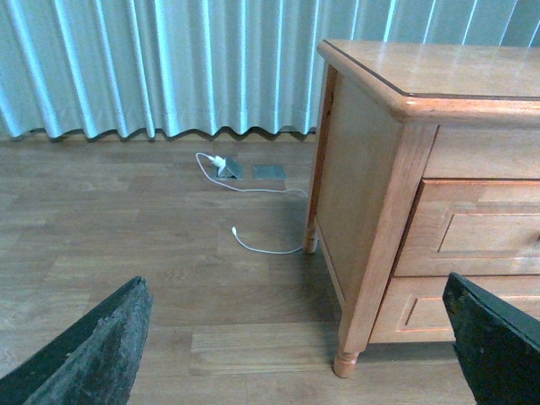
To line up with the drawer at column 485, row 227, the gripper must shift right.
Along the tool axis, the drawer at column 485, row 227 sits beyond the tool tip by thirty-one centimetres.
